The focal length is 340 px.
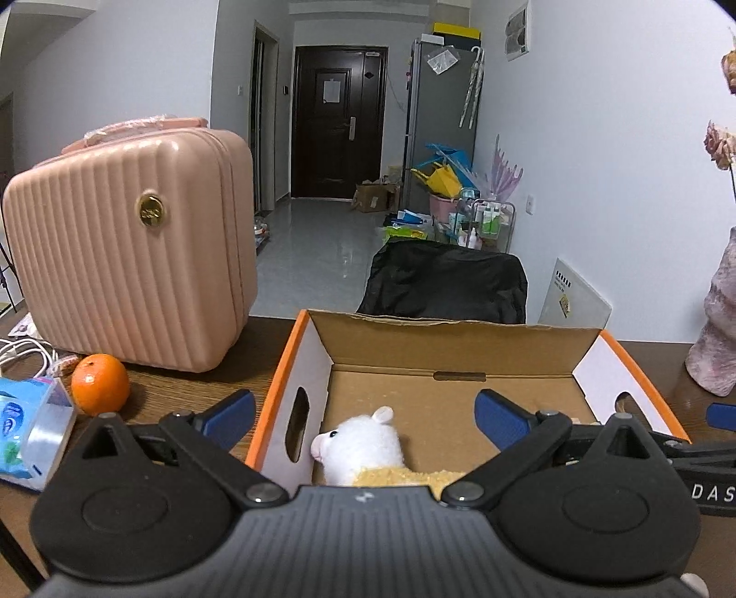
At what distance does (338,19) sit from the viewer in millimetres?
3245

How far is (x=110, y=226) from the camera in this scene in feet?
0.762

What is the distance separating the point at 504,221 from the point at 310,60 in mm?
3612

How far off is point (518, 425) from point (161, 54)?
9.811 ft

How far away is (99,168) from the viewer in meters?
0.207

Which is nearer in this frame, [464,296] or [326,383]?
[326,383]

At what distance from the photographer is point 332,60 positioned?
3.578 metres

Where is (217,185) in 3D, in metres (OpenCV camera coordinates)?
(-0.126, -0.104, 0.259)

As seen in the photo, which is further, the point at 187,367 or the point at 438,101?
the point at 438,101

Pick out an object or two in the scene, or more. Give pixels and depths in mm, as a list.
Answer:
- plush toy (363, 442): 221 mm

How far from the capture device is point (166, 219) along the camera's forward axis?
23.3 centimetres

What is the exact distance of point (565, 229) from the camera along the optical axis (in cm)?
121.7

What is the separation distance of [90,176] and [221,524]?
307mm

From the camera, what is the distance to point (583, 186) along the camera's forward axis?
41.96 inches

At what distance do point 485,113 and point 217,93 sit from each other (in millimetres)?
2018

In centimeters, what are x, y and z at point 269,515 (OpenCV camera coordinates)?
(-1.7, 3.7, 5.2)

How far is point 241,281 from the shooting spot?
1.124 ft

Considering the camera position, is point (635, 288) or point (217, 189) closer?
point (217, 189)
